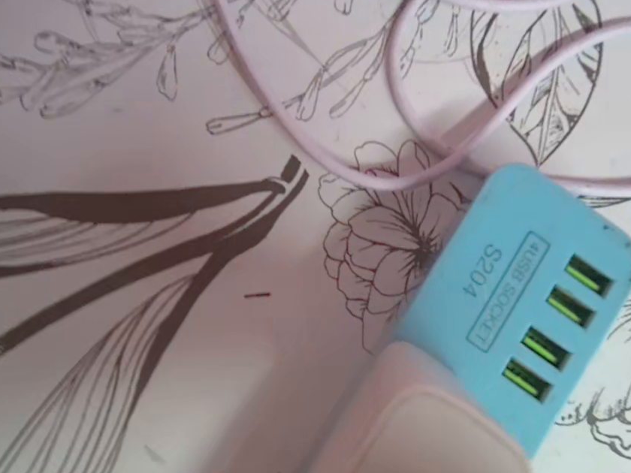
Query: I'm wondering how far pixel (158, 387) is from the spot at pixel (9, 359). Measure in cm. Answer in JSON.
Result: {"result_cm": 5}
Query: How far away from the viewer does the spot at pixel (9, 359) sit in cm? Answer in JSON.
Result: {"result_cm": 18}
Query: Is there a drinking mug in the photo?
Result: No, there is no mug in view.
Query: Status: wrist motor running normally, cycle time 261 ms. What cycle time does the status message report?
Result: 261 ms
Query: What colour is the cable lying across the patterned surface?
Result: The cable is pale pink.
Query: If I'm looking through this camera, how far away is the spot at pixel (422, 460) in cm? Answer in JSON.
Result: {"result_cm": 7}
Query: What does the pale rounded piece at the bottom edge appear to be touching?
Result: A blue USB socket block
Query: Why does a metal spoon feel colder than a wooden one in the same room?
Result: Metal conducts heat away from your hand faster than wood does.
Query: Taking 10 centimeters as the threshold, is the blue power strip at pixel (508, 257) beyond it from the camera? Answer in JSON.
Result: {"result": true}
